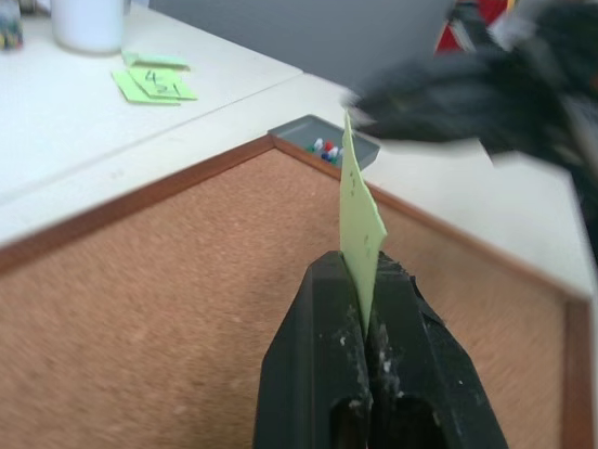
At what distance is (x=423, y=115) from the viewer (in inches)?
6.63

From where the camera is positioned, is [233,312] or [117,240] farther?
[117,240]

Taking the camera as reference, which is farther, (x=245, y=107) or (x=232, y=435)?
(x=245, y=107)

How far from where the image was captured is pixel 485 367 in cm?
22.4

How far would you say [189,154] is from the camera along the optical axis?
361 millimetres

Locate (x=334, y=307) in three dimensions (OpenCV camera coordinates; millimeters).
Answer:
(6, 13, 69)

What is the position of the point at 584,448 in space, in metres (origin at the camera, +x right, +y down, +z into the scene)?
(0.135, 0.106, 0.194)

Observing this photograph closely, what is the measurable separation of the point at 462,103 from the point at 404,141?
0.027m

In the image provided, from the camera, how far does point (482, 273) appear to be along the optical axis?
296 mm

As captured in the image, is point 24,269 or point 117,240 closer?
point 24,269

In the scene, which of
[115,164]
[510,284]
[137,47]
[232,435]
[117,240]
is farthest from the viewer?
[137,47]

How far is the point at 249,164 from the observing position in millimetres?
344

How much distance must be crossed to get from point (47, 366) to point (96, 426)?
3.5 centimetres

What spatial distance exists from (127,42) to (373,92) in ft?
1.625

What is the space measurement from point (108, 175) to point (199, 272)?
0.127 metres

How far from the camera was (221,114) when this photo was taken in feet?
1.464

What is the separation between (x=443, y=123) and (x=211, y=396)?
0.146 m

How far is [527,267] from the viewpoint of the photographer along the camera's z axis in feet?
1.026

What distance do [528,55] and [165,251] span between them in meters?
0.198

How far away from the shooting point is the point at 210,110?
44.7 centimetres

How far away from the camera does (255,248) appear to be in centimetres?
25.9

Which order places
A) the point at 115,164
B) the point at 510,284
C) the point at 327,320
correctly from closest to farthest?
the point at 327,320 → the point at 510,284 → the point at 115,164

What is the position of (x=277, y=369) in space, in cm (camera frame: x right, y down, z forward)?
(-0.3, 2.1, 6.3)
